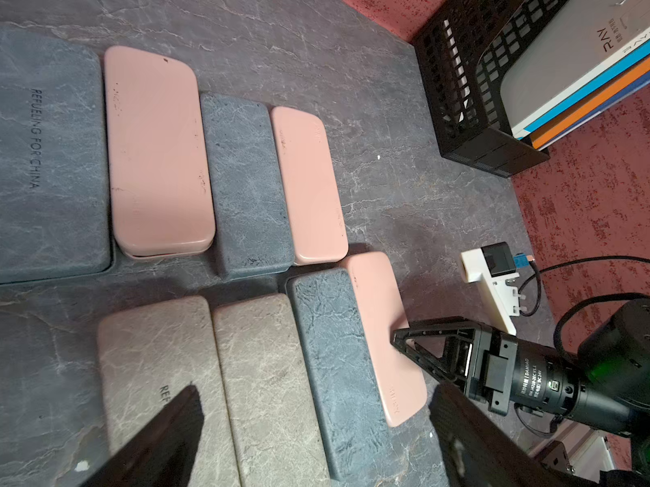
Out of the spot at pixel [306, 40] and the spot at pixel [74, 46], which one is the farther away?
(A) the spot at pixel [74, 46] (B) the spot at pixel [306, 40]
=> (B)
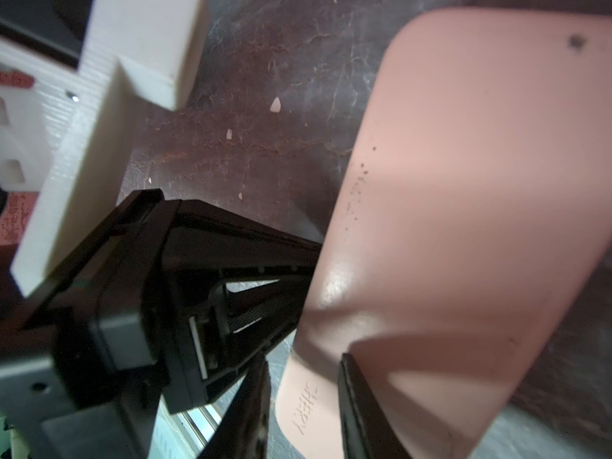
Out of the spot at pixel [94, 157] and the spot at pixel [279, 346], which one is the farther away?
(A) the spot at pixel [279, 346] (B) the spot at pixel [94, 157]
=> (A)
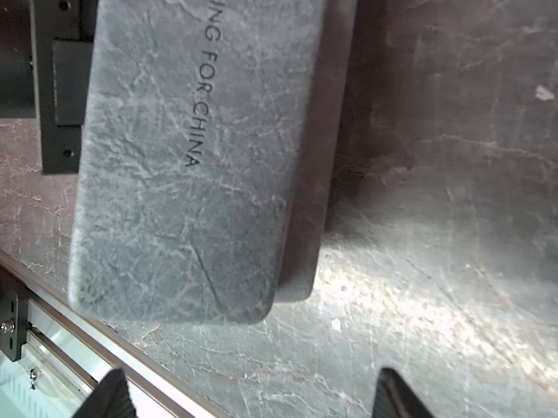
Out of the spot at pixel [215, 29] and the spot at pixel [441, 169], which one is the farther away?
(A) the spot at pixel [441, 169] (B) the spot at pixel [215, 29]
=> (A)
